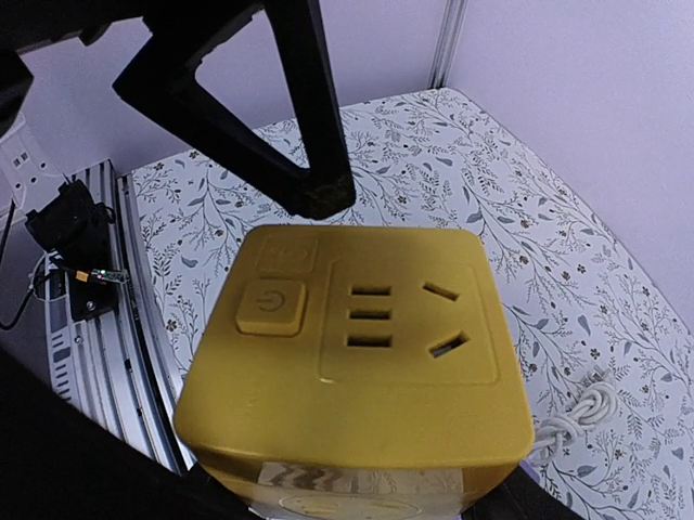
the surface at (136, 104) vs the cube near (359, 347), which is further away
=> the surface at (136, 104)
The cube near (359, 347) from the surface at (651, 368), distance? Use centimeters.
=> ~58.0 cm
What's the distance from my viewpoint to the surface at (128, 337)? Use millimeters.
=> ~386 mm
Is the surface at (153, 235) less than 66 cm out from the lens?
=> yep
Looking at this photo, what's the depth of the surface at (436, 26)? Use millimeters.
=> ~682 mm
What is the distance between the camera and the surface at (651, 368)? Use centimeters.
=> ~40.4 cm
